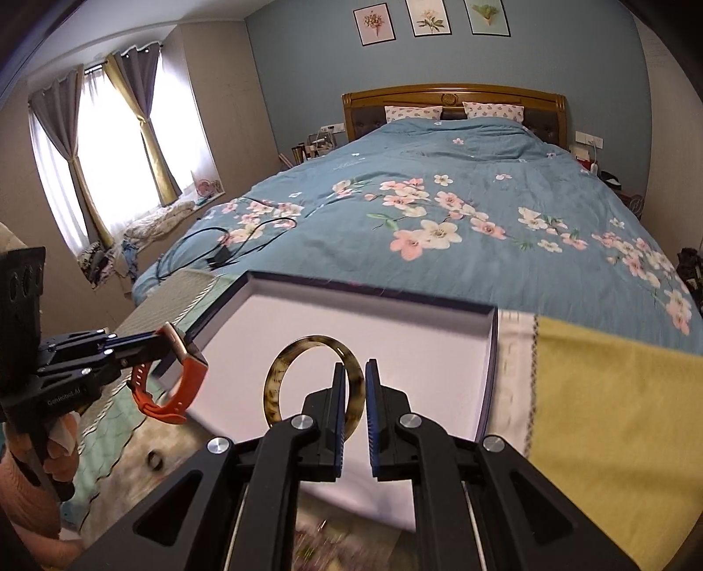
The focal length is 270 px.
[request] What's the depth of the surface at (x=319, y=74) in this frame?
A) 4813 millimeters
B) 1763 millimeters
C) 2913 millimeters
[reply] B
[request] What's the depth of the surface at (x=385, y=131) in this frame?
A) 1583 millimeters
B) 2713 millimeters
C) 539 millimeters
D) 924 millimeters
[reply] A
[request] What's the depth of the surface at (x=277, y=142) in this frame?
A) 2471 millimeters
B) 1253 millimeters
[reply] A
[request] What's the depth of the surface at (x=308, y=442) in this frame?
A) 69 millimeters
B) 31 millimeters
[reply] A
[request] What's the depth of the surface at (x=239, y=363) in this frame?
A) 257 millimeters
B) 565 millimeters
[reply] A
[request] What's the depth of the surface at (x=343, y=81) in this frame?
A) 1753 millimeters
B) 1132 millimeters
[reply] A
